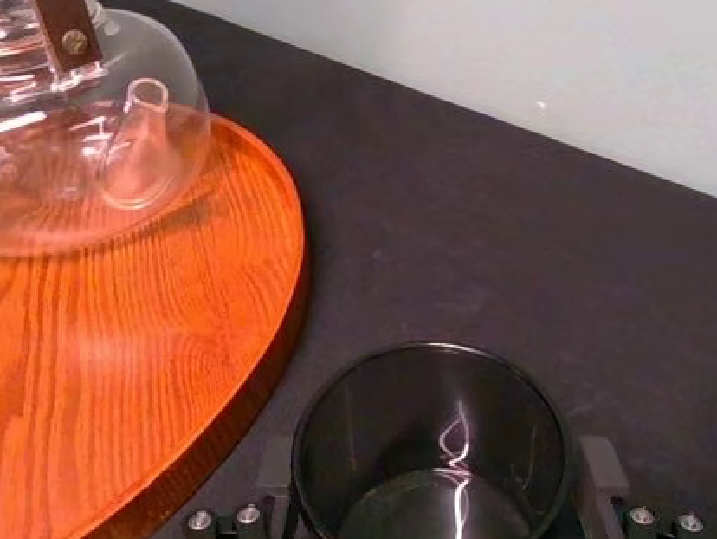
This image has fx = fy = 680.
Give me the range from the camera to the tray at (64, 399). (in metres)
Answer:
0.266 m.
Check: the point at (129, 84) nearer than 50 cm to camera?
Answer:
Yep.
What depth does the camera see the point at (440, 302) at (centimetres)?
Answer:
Maybe 29.5 cm.
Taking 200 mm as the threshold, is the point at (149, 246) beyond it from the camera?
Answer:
Yep.
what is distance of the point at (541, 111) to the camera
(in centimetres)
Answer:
The camera is 39.8 cm from the point at (541, 111).
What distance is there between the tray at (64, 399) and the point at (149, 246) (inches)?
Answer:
Best guess: 3.7 in.
